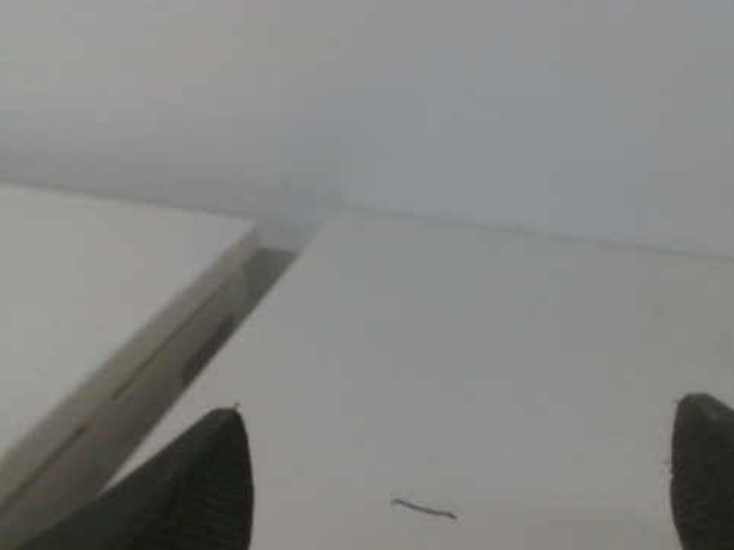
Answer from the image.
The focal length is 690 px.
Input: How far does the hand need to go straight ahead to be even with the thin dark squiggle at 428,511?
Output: Around 0.175 metres forward.
